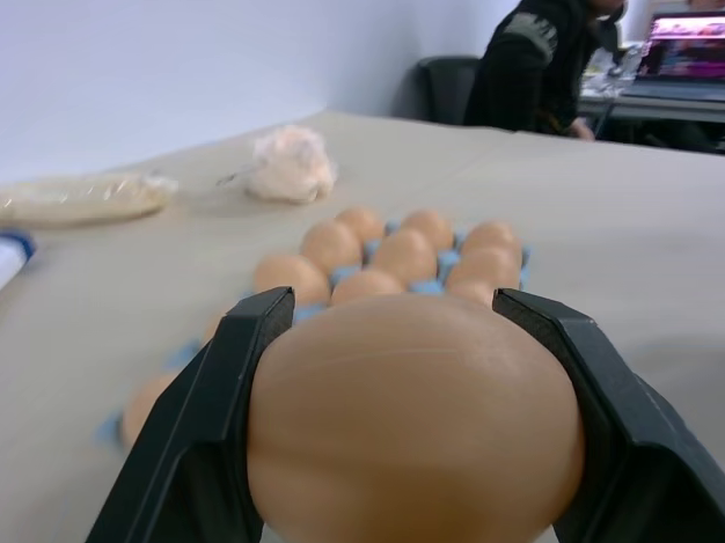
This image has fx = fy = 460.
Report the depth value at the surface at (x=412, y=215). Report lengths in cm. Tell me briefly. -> Estimated at 32.2 centimetres.
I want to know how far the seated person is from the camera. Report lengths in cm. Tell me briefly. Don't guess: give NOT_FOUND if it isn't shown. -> Roughly 97.1 centimetres.
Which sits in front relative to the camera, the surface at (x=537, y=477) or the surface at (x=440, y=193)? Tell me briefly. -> The surface at (x=537, y=477).
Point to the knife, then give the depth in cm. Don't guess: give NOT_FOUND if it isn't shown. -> NOT_FOUND
